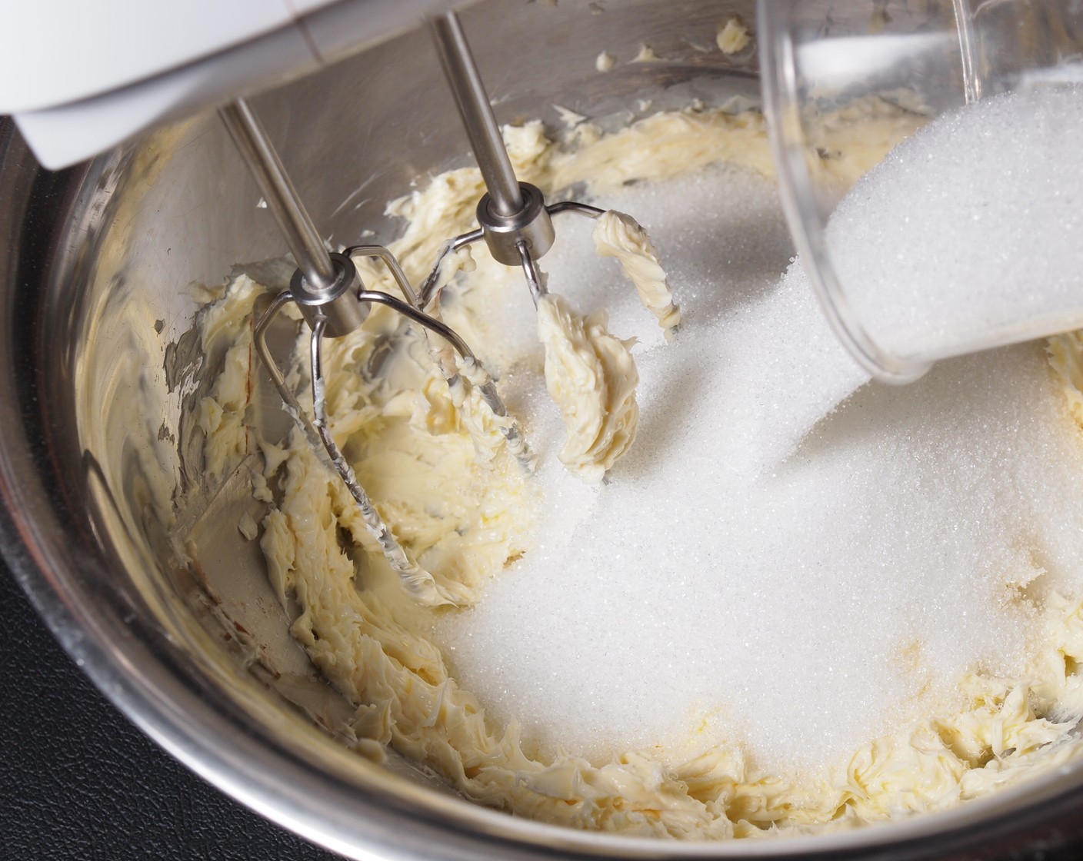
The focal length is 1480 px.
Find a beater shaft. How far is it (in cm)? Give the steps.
Location: (504, 191)
Edge pixels: (442, 15), (538, 294)
Span in pixels = √((538 - 442)² + (294 - 15)²) = 295 px
Physical span ≈ 5.8 cm
Distance = focal length · physical span / span in pixels = 1480 · 5.8 / 295 = 29.1 cm
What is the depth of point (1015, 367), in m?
0.331
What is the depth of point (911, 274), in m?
0.255
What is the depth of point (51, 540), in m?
0.243
